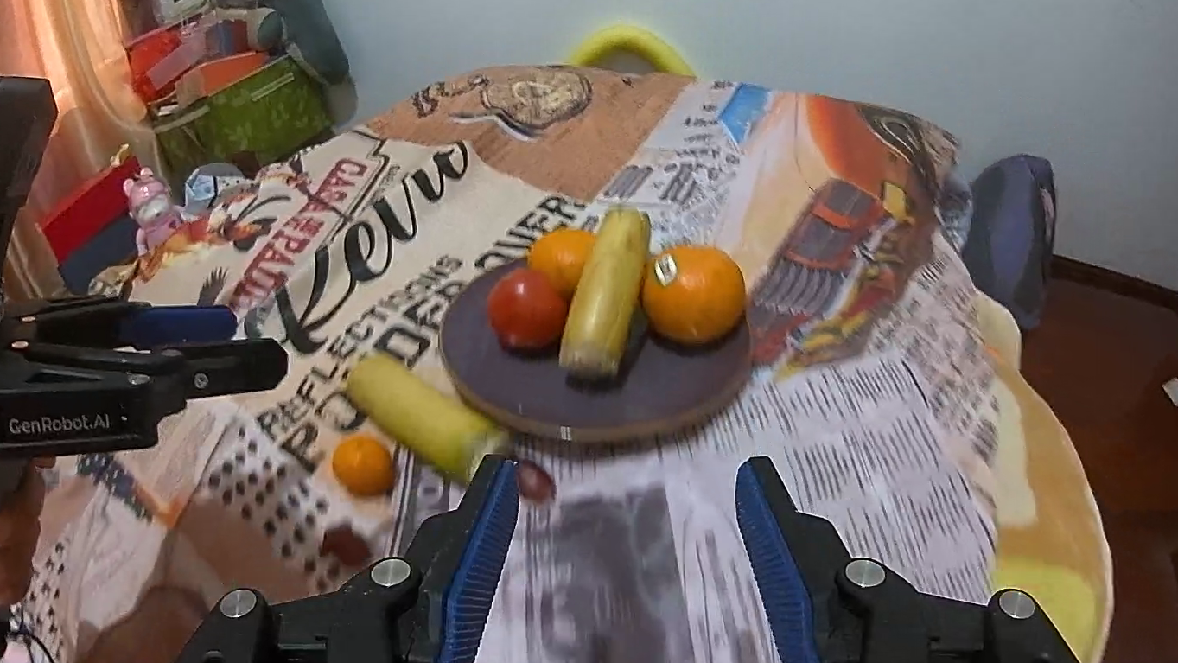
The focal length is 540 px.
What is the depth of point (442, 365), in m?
0.325
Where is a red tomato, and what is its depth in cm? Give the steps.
Pixel: (525, 309)
Edges: (500, 280), (551, 344)
Size in the image = sqrt((551 - 500)^2 + (344 - 280)^2) = 82 px
Actual size ≈ 4.9 cm
Depth = focal length * actual size / size in the image = 540 * 4.9 / 82 = 32.3 cm
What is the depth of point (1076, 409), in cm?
96.9
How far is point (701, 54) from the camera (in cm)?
118.9
